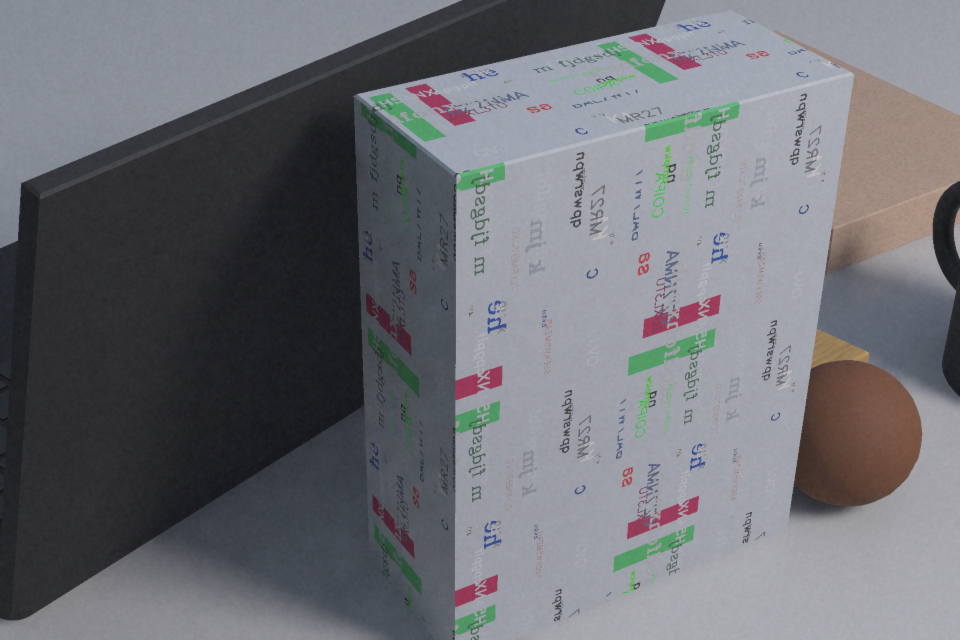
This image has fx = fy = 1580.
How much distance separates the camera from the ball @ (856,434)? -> Roughly 588 mm
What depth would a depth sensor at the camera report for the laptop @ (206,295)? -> Roughly 521 mm
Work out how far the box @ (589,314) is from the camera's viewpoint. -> Roughly 500 mm
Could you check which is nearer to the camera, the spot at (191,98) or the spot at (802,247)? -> The spot at (802,247)
